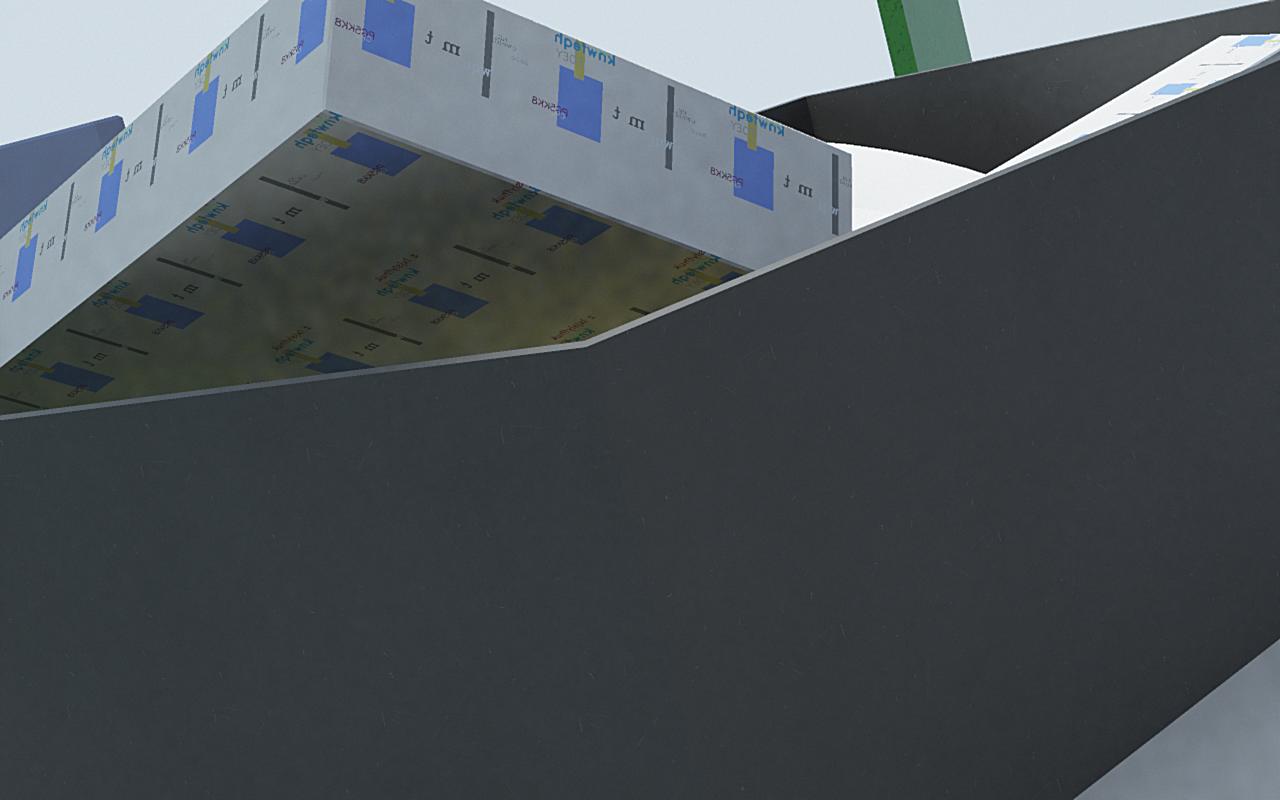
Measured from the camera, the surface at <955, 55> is 3303 mm away.
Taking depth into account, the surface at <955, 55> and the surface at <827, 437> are 2754 mm apart.
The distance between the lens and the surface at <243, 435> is 647 mm.
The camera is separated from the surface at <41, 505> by 719 mm.
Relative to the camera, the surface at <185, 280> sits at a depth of 753 mm.
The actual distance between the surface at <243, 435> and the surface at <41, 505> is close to 103 mm.
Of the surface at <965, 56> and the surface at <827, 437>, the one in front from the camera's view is the surface at <827, 437>.
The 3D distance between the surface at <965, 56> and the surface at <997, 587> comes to 2751 mm.
